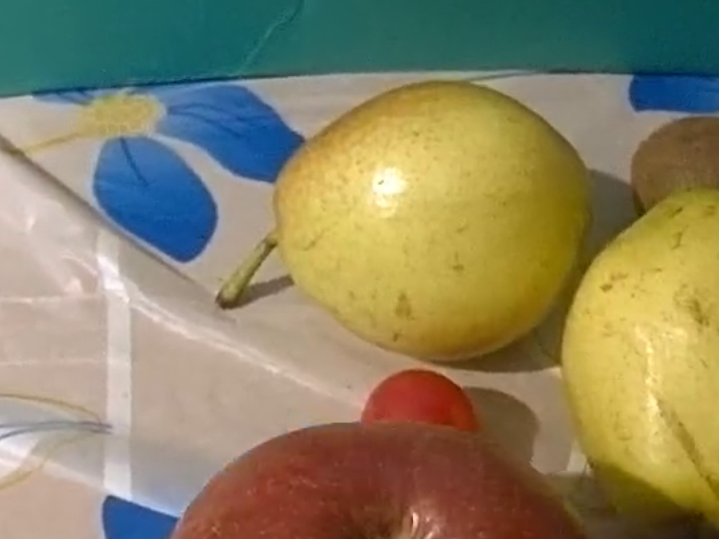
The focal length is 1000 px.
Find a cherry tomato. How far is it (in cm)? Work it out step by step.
Position in the image: (413, 395)
Endpoints: (371, 393), (470, 402)
Apparent span = √((470 - 371)² + (402 - 393)²) = 99 px
Actual span ≈ 2.0 cm
Depth = focal length · actual span / apparent span = 1000 · 2.0 / 99 = 20.2 cm
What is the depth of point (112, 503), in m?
0.203
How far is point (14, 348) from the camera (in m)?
0.224
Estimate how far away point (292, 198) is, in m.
0.209
